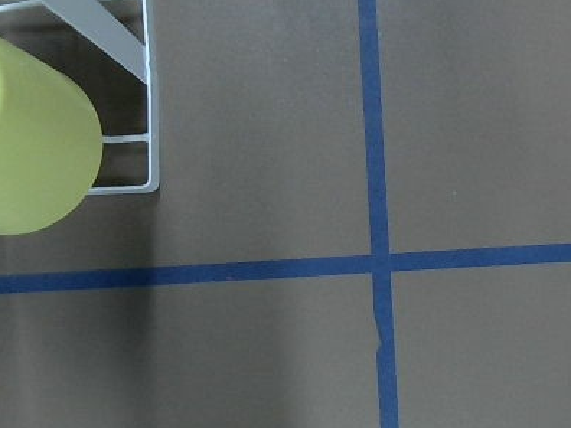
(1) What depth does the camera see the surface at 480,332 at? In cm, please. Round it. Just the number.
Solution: 34
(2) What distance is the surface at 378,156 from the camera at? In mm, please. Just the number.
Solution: 355
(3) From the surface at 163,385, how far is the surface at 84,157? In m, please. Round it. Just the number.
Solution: 0.14
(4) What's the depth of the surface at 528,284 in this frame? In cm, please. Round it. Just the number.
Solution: 34
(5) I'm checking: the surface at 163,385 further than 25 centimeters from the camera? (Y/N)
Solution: Y.
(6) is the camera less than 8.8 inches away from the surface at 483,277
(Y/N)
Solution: N.
